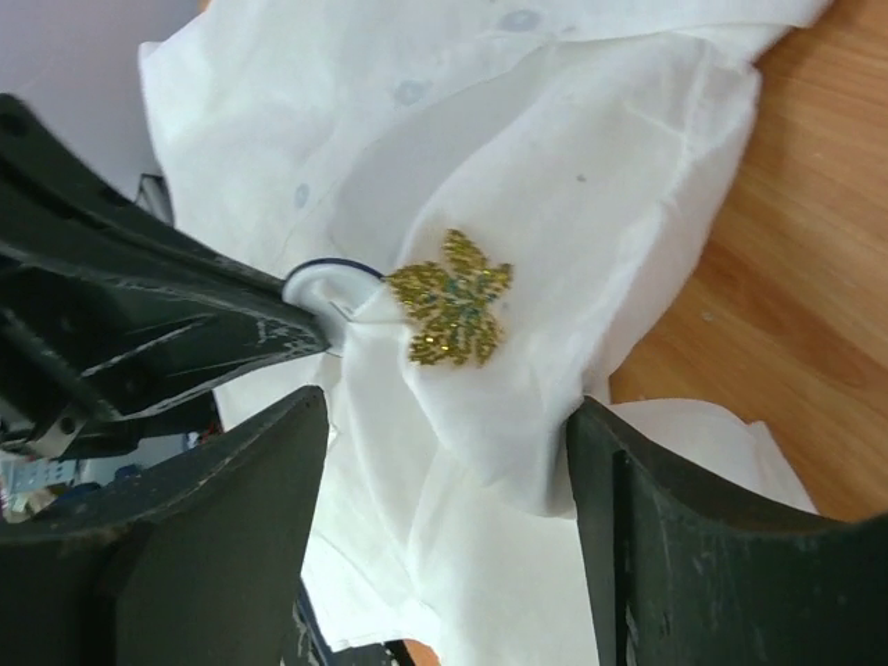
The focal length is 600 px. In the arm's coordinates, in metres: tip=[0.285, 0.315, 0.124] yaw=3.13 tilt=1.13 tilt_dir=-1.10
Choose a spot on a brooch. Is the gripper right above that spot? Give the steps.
Brooch: at (448, 317)
Spot straight below the gripper: (477, 399)
Offset right in the image ≈ -0.014 m
Offset up in the image ≈ 0.023 m
Image right, in the arm's axes = (cos(yaw), sin(yaw)) = (cos(3.13), sin(3.13)) = (-1.000, 0.012)
Image up, in the arm's axes = (-sin(yaw), cos(yaw)) = (-0.012, -1.000)
Move = offset right * image right + offset up * image up = -0.014 * (-1.000, 0.012) + 0.023 * (-0.012, -1.000) = (0.014, -0.023) m
Goal = tip + move = (0.285, 0.315) + (0.014, -0.023) = (0.299, 0.292) m
Length of the move = sqrt(0.014^2 + (-0.023)^2) = 0.027 m
Lined up (within 0.02 m)? 0.027 >= 0.02, so no
